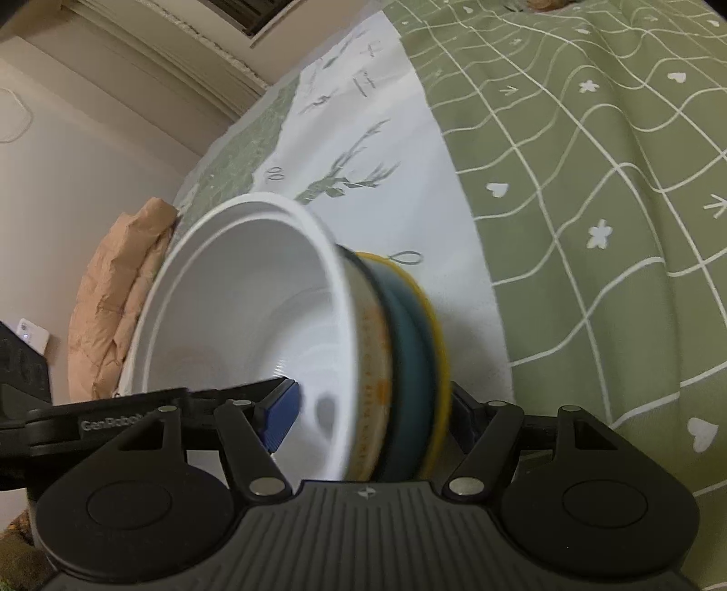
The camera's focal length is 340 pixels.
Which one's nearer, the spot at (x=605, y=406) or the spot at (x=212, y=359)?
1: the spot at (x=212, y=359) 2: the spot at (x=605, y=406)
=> 2
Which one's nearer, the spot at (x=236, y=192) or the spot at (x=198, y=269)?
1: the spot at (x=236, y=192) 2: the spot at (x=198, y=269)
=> 2
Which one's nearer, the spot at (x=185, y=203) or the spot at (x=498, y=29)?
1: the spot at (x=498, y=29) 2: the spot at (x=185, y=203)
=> 1
